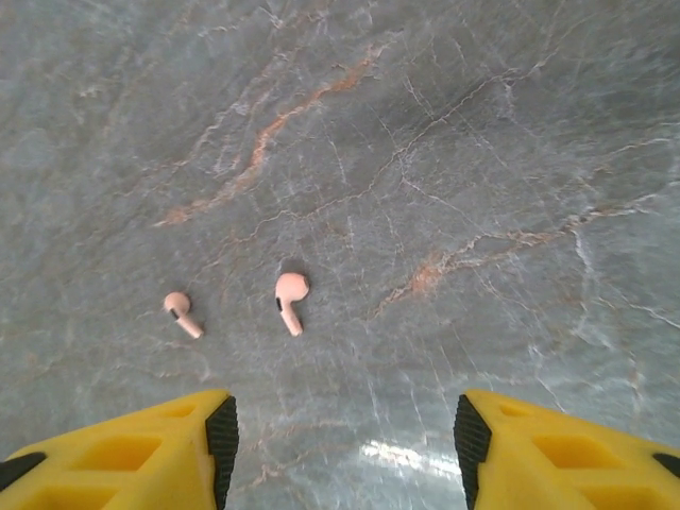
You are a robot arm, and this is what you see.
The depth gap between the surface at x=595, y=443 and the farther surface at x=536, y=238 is 94 millimeters.
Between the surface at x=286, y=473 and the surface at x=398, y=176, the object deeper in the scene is the surface at x=286, y=473.
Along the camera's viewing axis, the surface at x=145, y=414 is 76 millimeters out.
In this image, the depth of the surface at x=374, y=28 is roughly 188 millimeters.
